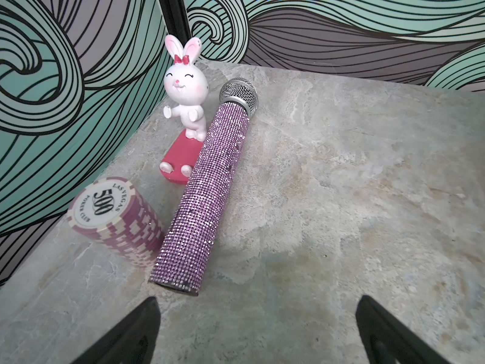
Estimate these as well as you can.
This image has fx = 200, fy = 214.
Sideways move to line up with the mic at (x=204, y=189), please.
In the left-right direction, the mic at (x=204, y=189) is displaced from the claw by 4.7 centimeters left.
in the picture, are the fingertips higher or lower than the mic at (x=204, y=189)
In the picture, the fingertips appear lower than the mic at (x=204, y=189).
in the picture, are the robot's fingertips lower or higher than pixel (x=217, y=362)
In the picture, the robot's fingertips appear higher than pixel (x=217, y=362).
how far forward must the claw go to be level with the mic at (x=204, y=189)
Along where the gripper points, the separation between its tips and the mic at (x=204, y=189) is 9.7 centimeters.
